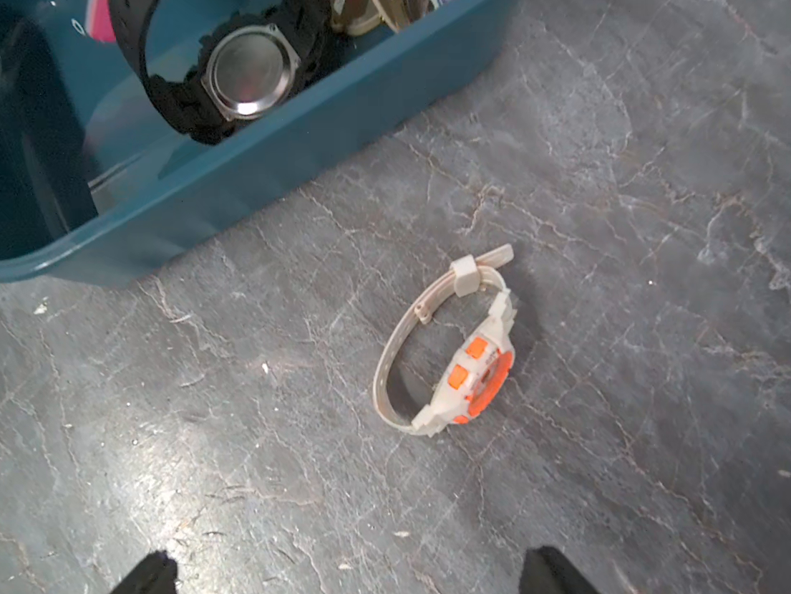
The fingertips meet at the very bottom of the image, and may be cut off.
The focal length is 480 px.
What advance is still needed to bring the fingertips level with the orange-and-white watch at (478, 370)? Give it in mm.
I'd say 69 millimeters.
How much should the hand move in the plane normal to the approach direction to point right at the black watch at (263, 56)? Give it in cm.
To line the gripper up with the black watch at (263, 56) in its own frame, it should move 3.6 centimeters to the left and 8.8 centimeters up.
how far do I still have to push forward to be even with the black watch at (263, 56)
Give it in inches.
Still 6.3 inches.
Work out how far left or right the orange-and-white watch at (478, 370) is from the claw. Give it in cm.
It's 4.1 centimeters to the right.
